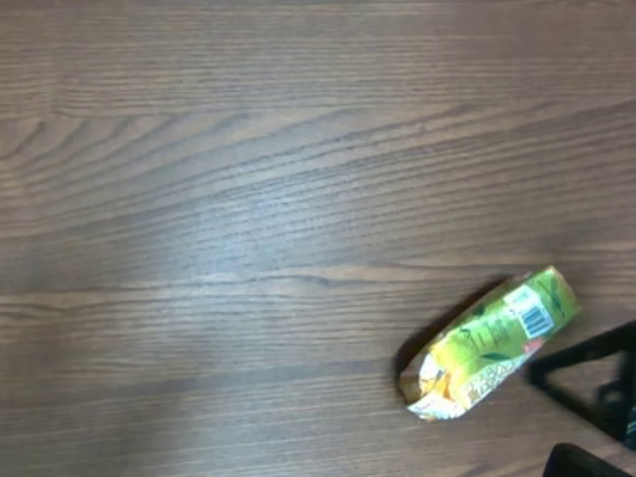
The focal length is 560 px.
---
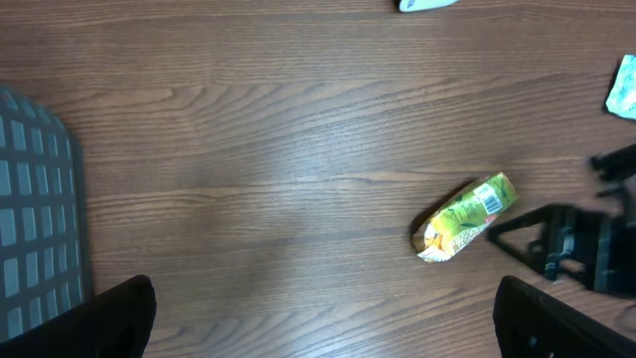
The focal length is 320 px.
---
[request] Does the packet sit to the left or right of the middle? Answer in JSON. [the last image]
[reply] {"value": "right"}
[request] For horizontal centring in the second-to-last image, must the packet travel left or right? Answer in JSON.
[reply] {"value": "left"}
